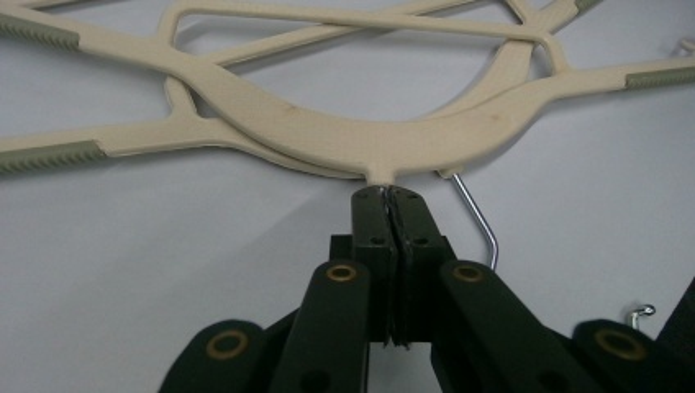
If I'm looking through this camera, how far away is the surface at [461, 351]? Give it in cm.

~6.1 centimeters

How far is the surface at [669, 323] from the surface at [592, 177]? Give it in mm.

~51 millimeters

